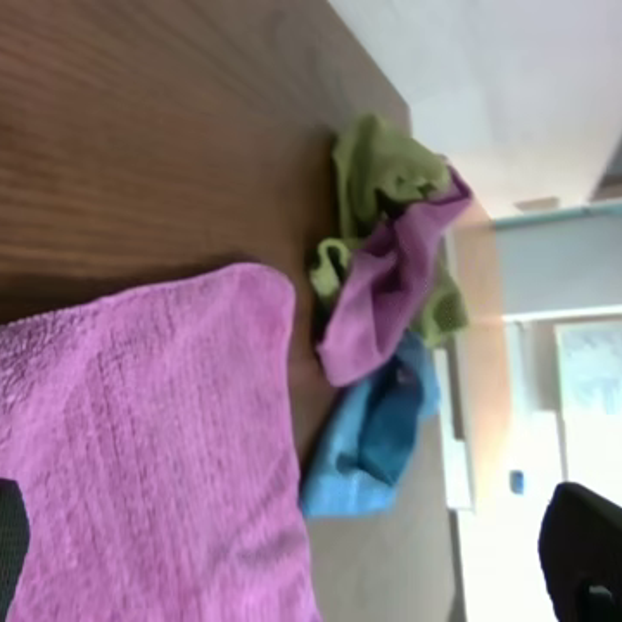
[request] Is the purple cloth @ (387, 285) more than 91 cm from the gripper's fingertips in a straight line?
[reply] no
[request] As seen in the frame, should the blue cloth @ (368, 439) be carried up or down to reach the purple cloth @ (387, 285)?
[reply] up
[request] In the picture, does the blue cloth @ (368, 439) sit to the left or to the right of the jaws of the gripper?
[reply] right
